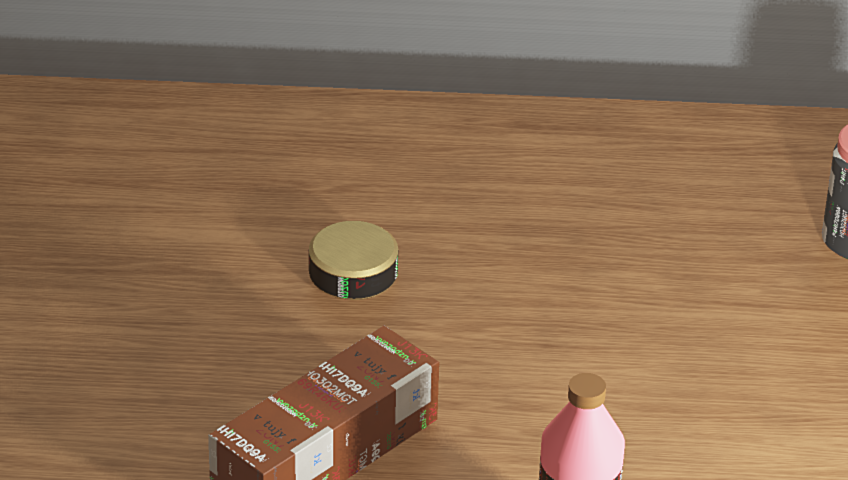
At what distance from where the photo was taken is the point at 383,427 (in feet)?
7.937

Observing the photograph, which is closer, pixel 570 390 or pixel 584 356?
pixel 570 390

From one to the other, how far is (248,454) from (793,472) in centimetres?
48.6

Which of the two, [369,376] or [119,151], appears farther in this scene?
[119,151]

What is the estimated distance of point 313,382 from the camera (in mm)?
2410

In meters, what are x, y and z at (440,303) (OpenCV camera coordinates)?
(0.016, 0.060, 2.607)

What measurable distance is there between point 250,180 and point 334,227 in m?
0.150

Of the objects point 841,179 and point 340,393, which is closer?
point 340,393

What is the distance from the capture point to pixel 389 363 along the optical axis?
2432 millimetres

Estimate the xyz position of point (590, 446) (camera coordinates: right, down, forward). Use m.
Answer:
(0.134, 0.166, 2.225)

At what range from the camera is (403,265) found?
8.697 feet

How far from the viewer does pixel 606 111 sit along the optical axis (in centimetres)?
285.7

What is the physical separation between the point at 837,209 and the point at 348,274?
0.474m

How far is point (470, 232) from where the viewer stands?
269.3cm

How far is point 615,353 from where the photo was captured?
2556 mm

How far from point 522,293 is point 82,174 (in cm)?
46.8

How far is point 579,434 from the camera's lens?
2.223m
